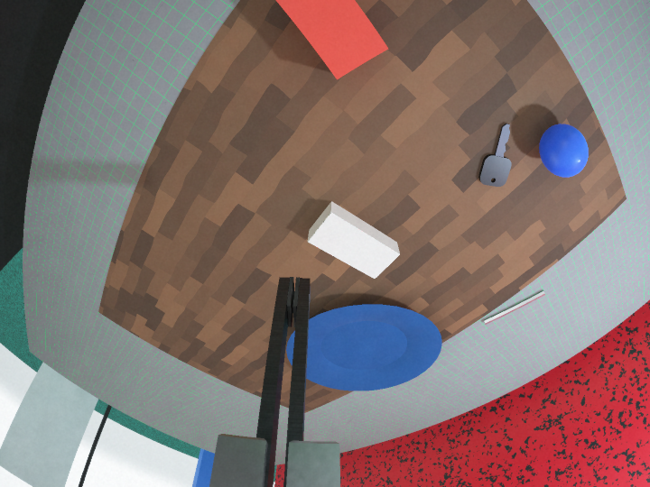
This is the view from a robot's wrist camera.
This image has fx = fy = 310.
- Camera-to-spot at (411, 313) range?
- Maybe 28.4 centimeters.
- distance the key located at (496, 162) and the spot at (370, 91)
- Around 10.8 centimeters, point to point.
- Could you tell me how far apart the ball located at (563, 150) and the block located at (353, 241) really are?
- About 17.0 centimeters, straight-line.
